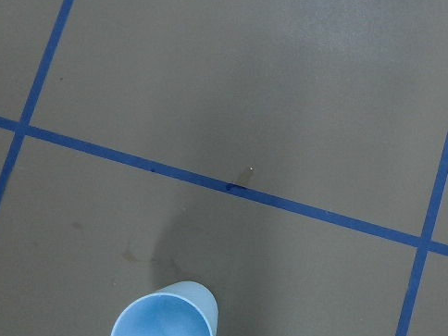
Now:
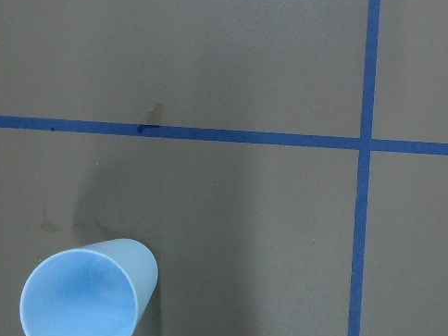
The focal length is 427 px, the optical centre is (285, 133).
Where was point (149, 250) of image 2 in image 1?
[214, 297]
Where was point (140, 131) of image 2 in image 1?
[228, 189]
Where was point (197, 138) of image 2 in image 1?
[276, 206]
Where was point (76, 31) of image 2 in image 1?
[192, 91]
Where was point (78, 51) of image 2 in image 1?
[190, 108]
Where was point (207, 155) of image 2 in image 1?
[282, 223]
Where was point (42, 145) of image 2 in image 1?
[140, 183]
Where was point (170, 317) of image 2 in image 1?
out of view
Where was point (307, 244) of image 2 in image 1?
[354, 323]
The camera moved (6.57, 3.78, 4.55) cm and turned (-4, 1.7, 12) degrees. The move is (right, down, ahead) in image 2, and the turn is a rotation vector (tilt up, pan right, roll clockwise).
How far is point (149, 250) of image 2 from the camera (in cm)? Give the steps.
Match in image 1: (214, 297)
Lens distortion: small
With the camera's turn undone = (214, 297) rotated by (4, -1.7, -12) degrees = (235, 277)
Parallax in x = 235 − 149 = 86 px
Pixels from centre = 235 − 285 = -50 px
Depth = (focal length × move right − pixels from centre × move ahead) / parallax = (427 × 6.57 − (-50) × 4.55) / 86 = (2805.39 − (-227.5)) / 86 = 3032.89 / 86 = 35.3 cm
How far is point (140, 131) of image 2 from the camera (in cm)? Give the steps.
Match in image 1: (228, 189)
Lens distortion: small
With the camera's turn undone = (228, 189) rotated by (4, -1.7, -12) degrees = (225, 171)
Parallax in x = 225 − 140 = 85 px
Pixels from centre = 225 − 285 = -60 px
Depth = (focal length × move right − pixels from centre × move ahead) / parallax = (427 × 6.57 − (-60) × 4.55) / 85 = (2805.39 − (-273)) / 85 = 3078.39 / 85 = 36.2 cm
